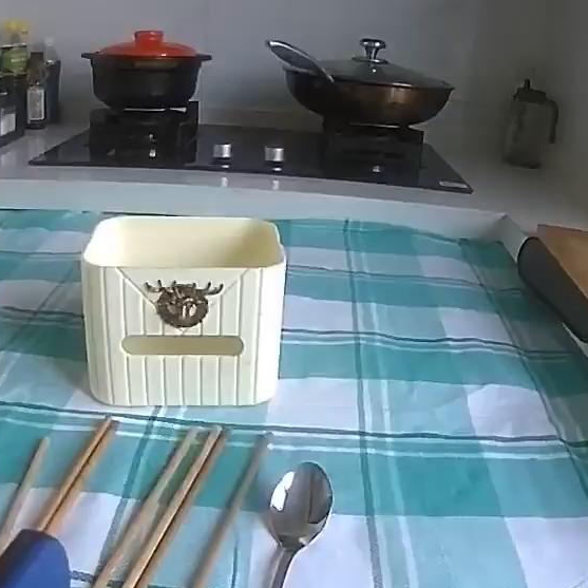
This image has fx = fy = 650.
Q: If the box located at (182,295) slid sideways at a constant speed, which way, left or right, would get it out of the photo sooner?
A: left
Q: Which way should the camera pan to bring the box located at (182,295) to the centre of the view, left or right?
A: left
